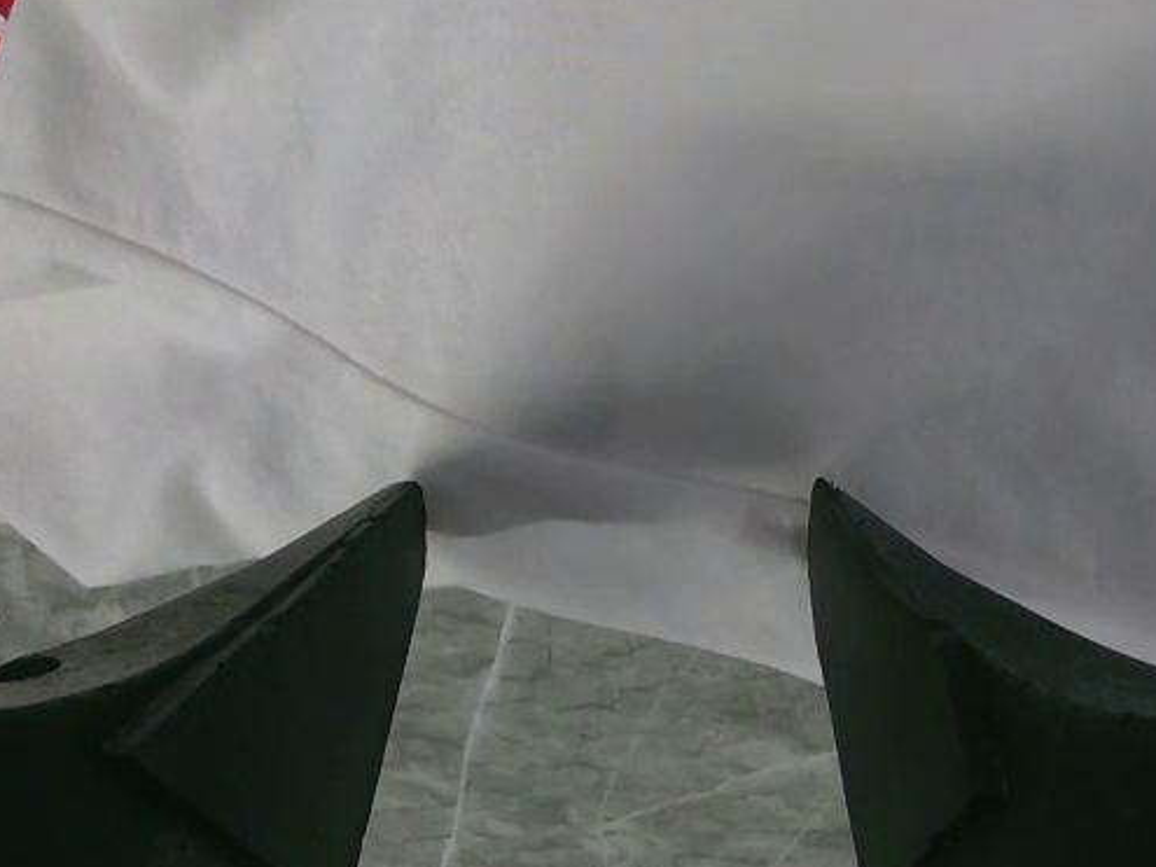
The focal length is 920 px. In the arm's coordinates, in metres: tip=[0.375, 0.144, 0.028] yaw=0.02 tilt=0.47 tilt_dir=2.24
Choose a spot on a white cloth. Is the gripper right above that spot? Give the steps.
White cloth: at (603, 188)
Where the gripper would land: (638, 461)
Offset right in the picture ~ -0.004 m
Offset up in the picture ~ 0.048 m
Picture right, in the arm's axes = (cos(yaw), sin(yaw)) = (cos(0.02), sin(0.02)) = (1.000, 0.020)
Picture up, in the arm's axes = (-sin(yaw), cos(yaw)) = (-0.020, 1.000)
Move = offset right * picture right + offset up * picture up = -0.004 * (1.000, 0.020) + 0.048 * (-0.020, 1.000) = (-0.005, 0.048) m
Target = tip + move = (0.375, 0.144) + (-0.005, 0.048) = (0.370, 0.192) m
Distance to move = sqrt((-0.005)**2 + 0.048**2) = 0.048 m
Lined up (within 0.02 m)? 0.048 >= 0.02, so no
